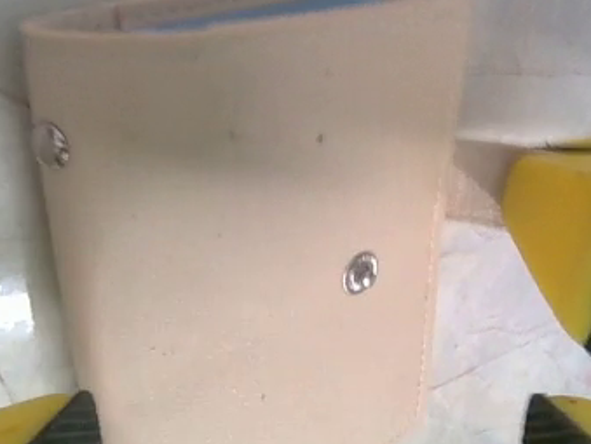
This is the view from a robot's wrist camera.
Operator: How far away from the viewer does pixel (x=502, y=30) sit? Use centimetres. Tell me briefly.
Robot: The distance between the lens and pixel (x=502, y=30) is 17 cm.
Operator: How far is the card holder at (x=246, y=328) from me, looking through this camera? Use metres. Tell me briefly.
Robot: From the lens, the card holder at (x=246, y=328) is about 0.12 m away.
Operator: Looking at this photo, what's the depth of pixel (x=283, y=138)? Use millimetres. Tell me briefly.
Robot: The distance from the camera to pixel (x=283, y=138) is 107 mm.
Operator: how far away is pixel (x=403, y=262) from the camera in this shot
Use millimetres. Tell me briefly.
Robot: The distance between the lens and pixel (x=403, y=262) is 143 mm.
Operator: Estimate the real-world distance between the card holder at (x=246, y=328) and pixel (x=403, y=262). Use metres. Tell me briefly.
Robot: The segment joining the card holder at (x=246, y=328) and pixel (x=403, y=262) has a length of 0.04 m.
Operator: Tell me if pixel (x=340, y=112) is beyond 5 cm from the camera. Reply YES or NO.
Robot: YES
